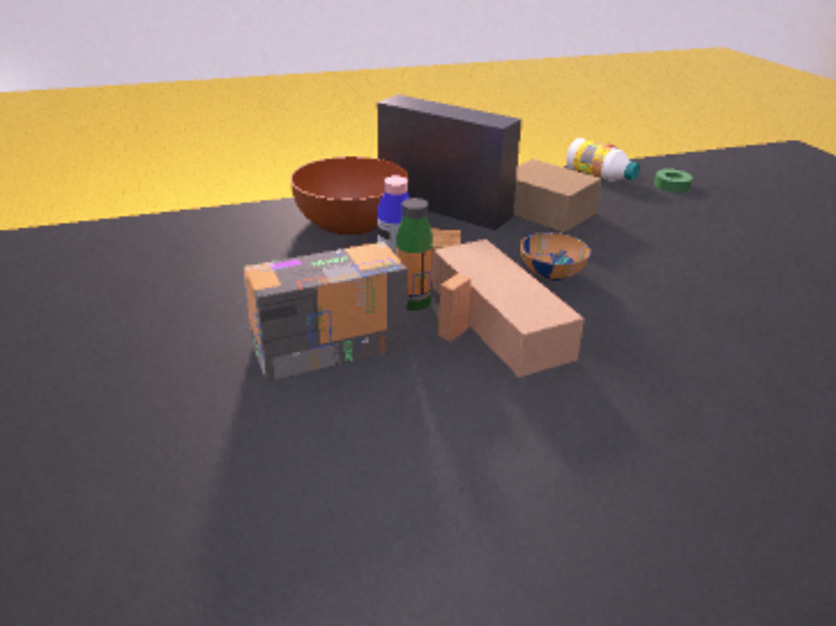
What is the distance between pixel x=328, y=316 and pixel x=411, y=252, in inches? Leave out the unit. 5.8
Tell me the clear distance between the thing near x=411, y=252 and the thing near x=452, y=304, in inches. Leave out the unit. 2.0
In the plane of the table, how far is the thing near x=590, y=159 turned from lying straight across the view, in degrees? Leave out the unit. 45
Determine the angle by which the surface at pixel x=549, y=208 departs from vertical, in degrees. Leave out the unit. 0
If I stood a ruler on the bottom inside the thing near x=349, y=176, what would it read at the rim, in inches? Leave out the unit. 2.8
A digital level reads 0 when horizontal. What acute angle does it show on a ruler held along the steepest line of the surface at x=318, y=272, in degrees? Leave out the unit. 1
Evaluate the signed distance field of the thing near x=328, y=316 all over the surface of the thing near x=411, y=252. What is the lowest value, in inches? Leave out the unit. 1.2
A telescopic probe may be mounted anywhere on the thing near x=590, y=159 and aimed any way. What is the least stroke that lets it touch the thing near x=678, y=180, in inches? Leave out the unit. 1.3
